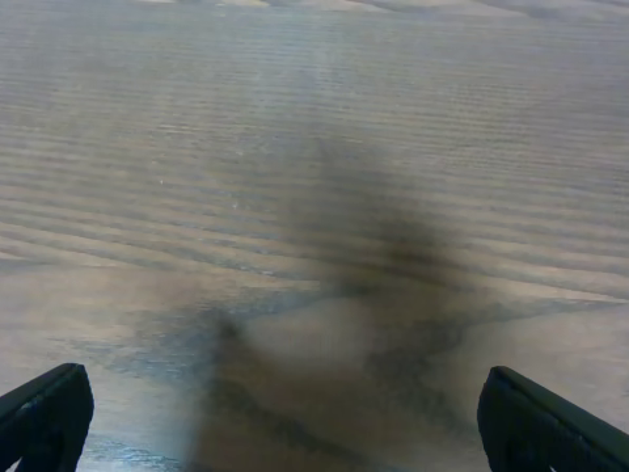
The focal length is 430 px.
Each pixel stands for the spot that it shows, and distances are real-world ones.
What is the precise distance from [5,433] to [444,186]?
0.193m

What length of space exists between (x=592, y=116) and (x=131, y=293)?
249 millimetres

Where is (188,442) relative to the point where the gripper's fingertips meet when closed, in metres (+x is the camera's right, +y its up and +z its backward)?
(-0.039, -0.044, -0.062)

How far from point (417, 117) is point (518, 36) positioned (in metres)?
0.091

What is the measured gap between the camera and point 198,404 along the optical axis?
0.163 m

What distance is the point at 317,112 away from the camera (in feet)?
0.749

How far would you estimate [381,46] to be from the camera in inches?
9.89

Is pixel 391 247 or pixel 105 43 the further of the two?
pixel 105 43

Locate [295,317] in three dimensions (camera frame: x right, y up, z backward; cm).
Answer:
(-0.8, -3.5, -18.0)

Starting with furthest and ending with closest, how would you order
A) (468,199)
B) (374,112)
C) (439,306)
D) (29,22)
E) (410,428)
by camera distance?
(29,22) → (374,112) → (468,199) → (439,306) → (410,428)

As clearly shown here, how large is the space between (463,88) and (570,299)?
0.401 ft

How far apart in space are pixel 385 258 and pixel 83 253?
138mm

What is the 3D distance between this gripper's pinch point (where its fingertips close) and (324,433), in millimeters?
79

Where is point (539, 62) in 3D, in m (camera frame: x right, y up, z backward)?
(0.127, 0.099, -0.250)

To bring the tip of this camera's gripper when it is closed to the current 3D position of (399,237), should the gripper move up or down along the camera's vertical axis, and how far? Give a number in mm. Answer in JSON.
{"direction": "up", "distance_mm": 33}

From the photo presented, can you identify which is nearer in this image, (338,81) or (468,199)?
(468,199)

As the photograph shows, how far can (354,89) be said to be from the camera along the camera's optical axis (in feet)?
0.773

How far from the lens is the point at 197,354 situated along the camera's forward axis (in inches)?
6.74

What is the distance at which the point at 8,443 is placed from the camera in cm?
6.5

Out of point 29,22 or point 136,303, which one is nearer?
point 136,303

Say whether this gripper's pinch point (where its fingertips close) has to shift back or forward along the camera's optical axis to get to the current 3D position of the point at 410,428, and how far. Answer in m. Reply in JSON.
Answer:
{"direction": "forward", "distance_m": 0.069}

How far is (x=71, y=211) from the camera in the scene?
7.70 inches

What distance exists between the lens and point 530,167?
219 millimetres

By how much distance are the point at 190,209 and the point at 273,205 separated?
3.9 centimetres

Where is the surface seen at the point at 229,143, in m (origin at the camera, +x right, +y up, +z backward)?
(-0.044, 0.048, -0.217)

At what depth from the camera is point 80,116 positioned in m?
0.220

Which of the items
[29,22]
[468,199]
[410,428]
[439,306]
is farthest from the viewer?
[29,22]
